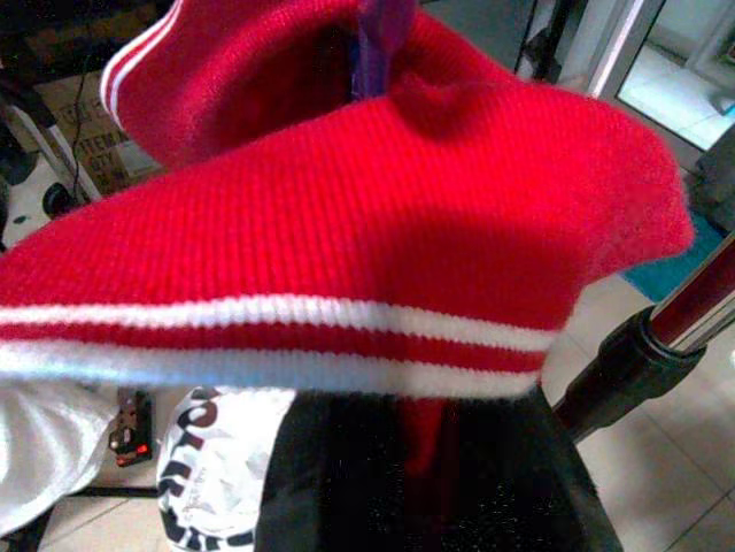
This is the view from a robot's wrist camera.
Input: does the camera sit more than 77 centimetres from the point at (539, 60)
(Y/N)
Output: Y
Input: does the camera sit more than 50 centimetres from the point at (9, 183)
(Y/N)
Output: Y
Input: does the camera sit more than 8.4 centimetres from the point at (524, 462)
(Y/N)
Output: N
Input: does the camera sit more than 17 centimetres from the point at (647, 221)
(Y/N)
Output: N
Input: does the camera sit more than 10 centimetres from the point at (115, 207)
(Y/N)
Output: N
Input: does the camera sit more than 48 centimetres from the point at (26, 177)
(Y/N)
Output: Y
